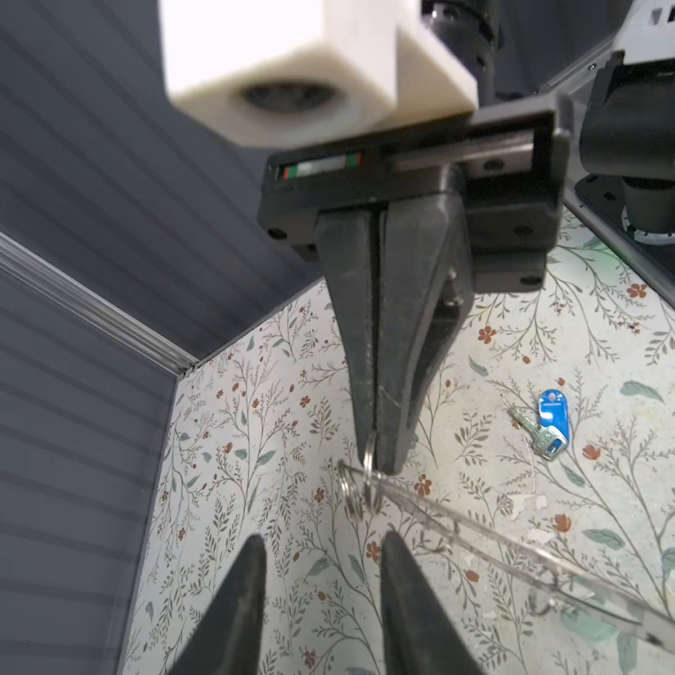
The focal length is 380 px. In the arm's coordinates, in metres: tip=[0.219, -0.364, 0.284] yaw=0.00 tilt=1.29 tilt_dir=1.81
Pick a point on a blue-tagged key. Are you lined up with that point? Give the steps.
Blue-tagged key: pixel (553, 401)
Going straight down, the gripper lands at: (574, 646)
Offset right in the picture ~ 0.052 m, ignoring height (the point only appears left of the landing spot because of the viewpoint)
Offset up in the picture ~ 0.150 m
Picture right, in the arm's axes = (cos(yaw), sin(yaw)) = (cos(0.00), sin(0.00)) = (1.000, 0.000)
Picture up, in the arm's axes = (-sin(yaw), cos(yaw)) = (0.000, 1.000)
Move = offset right * picture right + offset up * picture up = 0.052 * (1.000, 0.000) + 0.150 * (0.000, 1.000) = (0.052, 0.150) m
New position = tip + move = (0.219, -0.364) + (0.052, 0.150) = (0.271, -0.214) m
Distance to move = sqrt(0.052**2 + 0.150**2) = 0.159 m
Lined up (within 0.02 m)? 0.159 >= 0.02, so no
